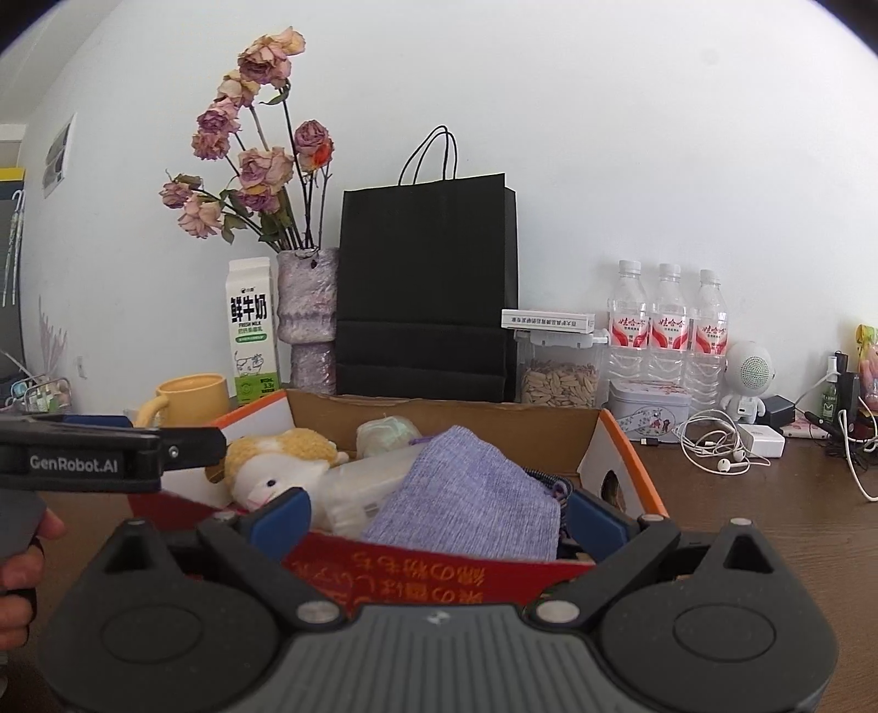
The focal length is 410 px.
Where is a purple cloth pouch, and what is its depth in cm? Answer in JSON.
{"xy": [465, 498], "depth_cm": 21.9}
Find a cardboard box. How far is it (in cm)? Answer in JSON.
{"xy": [583, 444], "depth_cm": 36.2}
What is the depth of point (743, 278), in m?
0.472
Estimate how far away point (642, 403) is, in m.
0.449
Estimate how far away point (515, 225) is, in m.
0.524
